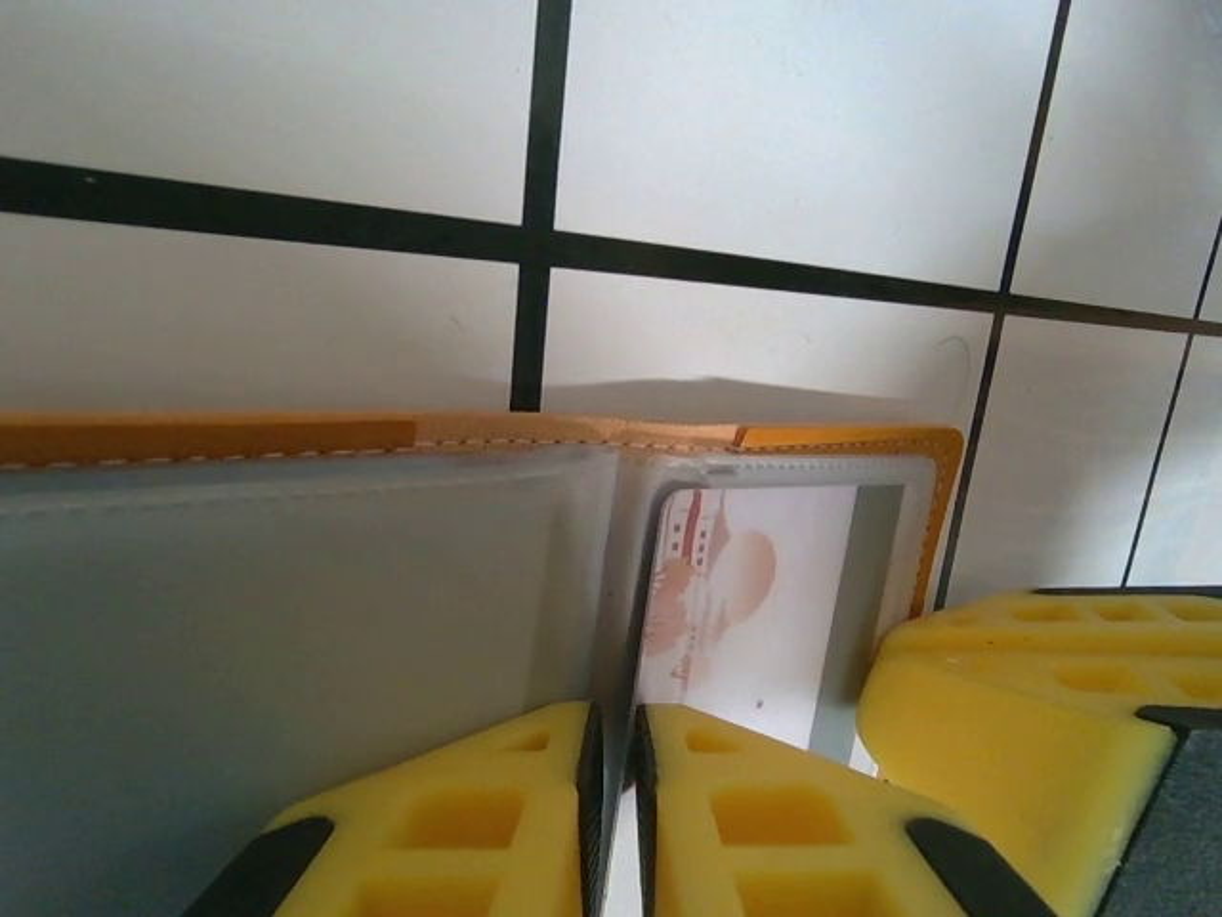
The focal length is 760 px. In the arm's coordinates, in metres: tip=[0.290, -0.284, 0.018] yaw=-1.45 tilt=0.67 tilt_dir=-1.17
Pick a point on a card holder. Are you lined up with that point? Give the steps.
Card holder: at (289, 633)
Spot straight below the gripper: (618, 737)
Error right in the image ≈ -0.036 m
Error up in the image ≈ 0.027 m
Image right, in the arm's axes = (cos(yaw), sin(yaw)) = (cos(-1.45), sin(-1.45)) = (0.121, -0.993)
Image up, in the arm's axes = (-sin(yaw), cos(yaw)) = (0.993, 0.121)
Move = error right × image right + error up × image up = -0.036 × (0.121, -0.993) + 0.027 × (0.993, 0.121) = (0.022, 0.039) m
Target = tip + move = (0.290, -0.284) + (0.022, 0.039) = (0.312, -0.245) m
Length of the move = √(0.022² + 0.039²) = 0.045 m
Lined up (within 0.02 m)? 0.045 ≥ 0.02, so no
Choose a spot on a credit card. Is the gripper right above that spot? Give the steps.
Credit card: at (774, 612)
Spot straight below the gripper: (618, 737)
Error right in the image ≈ 0.028 m
Error up in the image ≈ 0.008 m
Image right, in the arm's axes = (cos(yaw), sin(yaw)) = (cos(-1.45), sin(-1.45)) = (0.121, -0.993)
Image up, in the arm's axes = (-sin(yaw), cos(yaw)) = (0.993, 0.121)
Move = error right × image right + error up × image up = 0.028 × (0.121, -0.993) + 0.008 × (0.993, 0.121) = (0.011, -0.027) m
Target = tip + move = (0.290, -0.284) + (0.011, -0.027) = (0.301, -0.311) m
Length of the move = √(0.011² + (-0.027)²) = 0.029 m
Lined up (within 0.02 m)? 0.029 ≥ 0.02, so no
